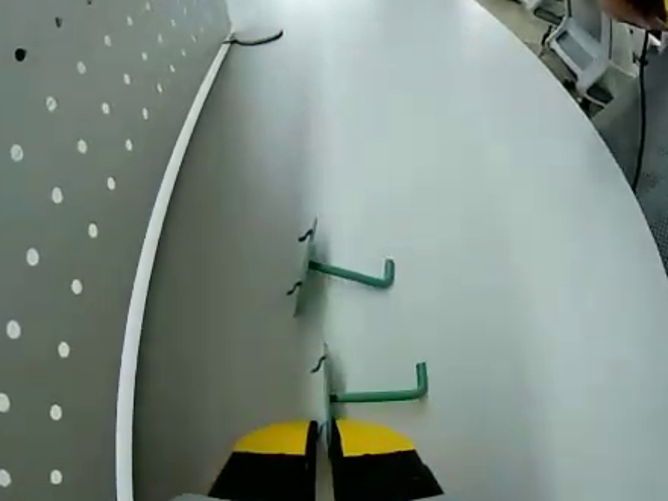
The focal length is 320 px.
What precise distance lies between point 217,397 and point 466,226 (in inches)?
5.87

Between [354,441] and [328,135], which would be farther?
[328,135]

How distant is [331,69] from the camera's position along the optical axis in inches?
9.45

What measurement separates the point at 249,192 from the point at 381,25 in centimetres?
26.9

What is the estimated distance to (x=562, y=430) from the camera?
0.108 meters

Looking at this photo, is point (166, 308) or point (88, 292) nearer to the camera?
point (88, 292)

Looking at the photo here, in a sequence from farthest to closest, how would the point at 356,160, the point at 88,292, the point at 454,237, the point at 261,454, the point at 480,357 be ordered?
the point at 356,160 → the point at 454,237 → the point at 480,357 → the point at 88,292 → the point at 261,454

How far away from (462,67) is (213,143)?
22.8cm

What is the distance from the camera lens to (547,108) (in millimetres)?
223

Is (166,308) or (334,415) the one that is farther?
(166,308)

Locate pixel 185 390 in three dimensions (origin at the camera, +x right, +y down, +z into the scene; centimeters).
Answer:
(-6.7, 6.3, 12.4)

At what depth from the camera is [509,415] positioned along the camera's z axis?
115mm

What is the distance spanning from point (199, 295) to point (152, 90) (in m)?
0.124

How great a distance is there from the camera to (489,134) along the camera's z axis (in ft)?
0.654

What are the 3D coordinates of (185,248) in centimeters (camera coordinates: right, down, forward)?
(-7.9, -0.2, 16.0)

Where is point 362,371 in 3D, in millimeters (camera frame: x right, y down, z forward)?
(12, 51, 129)

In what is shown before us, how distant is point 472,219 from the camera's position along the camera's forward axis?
164 mm

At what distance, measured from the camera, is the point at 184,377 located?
0.127 metres

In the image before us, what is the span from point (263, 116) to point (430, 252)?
0.484ft

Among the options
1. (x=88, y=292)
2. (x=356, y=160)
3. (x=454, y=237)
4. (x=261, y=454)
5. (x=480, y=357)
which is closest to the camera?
(x=261, y=454)

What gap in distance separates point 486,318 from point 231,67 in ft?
0.933

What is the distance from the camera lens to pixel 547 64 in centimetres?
158.1

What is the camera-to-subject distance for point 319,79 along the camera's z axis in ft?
0.760
